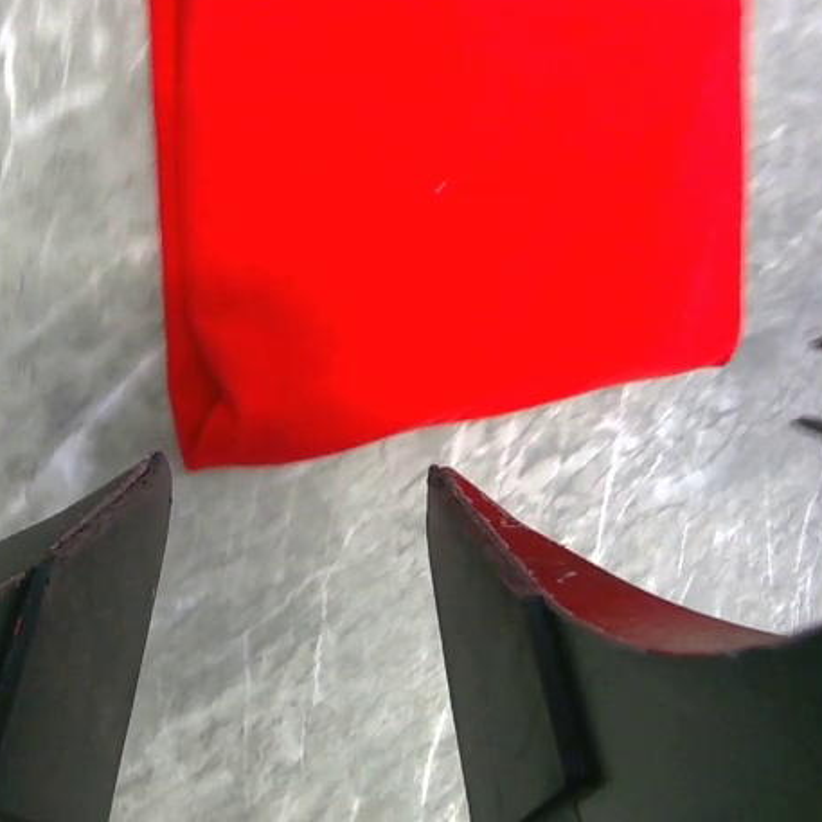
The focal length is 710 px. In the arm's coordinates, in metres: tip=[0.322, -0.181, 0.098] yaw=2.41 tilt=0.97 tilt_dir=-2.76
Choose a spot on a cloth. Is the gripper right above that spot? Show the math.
Cloth: pixel (454, 175)
Spot straight below the gripper: (158, 439)
Gap right in the image: about 0.107 m
Gap up in the image: about 0.093 m
Image right, in the arm's axes = (cos(yaw), sin(yaw)) = (cos(2.41), sin(2.41)) = (-0.744, 0.668)
Image up, in the arm's axes = (-sin(yaw), cos(yaw)) = (-0.668, -0.744)
Move = gap right * image right + gap up * image up = 0.107 * (-0.744, 0.668) + 0.093 * (-0.668, -0.744) = (-0.142, 0.002) m
Goal = tip + move = (0.322, -0.181) + (-0.142, 0.002) = (0.180, -0.179) m
Distance to move = sqrt((-0.142)^2 + 0.002^2) = 0.142 m
Lined up (within 0.02 m)? 0.142 >= 0.02, so no
